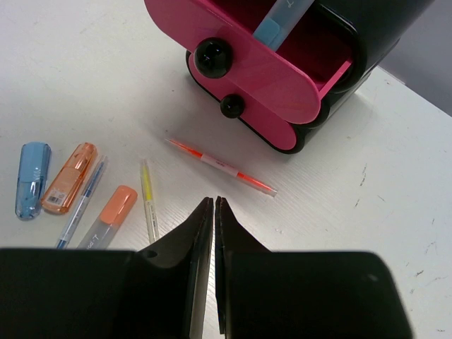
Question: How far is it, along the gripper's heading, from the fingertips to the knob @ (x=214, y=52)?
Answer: Approx. 11.9 centimeters.

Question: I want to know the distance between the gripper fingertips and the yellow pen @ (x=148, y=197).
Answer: approx 17.7 centimeters

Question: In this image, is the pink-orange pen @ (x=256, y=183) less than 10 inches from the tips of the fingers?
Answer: yes

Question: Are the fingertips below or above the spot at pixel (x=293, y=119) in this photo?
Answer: Below.

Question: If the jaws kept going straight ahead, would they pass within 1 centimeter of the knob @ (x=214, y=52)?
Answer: no

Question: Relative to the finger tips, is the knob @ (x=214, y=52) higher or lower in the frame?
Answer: Higher.

